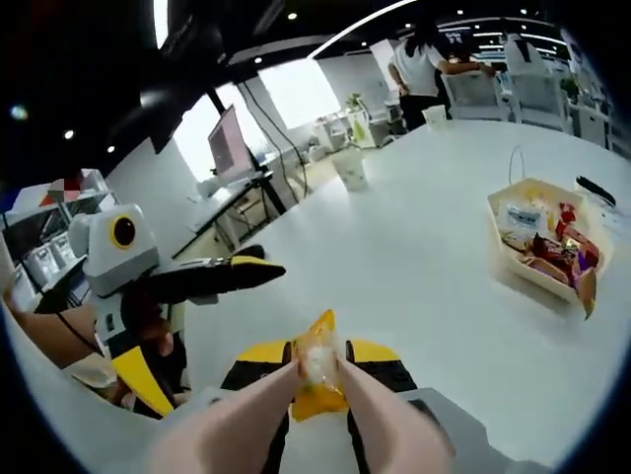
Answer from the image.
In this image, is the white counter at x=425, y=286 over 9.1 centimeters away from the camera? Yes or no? Yes
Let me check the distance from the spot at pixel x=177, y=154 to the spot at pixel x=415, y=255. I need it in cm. 436.3 centimeters
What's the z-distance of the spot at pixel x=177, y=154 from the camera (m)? 3.072 meters
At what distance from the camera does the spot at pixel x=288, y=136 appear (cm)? 421.2 centimeters
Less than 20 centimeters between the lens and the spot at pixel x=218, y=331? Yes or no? No
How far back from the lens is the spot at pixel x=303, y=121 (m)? 4.214 meters
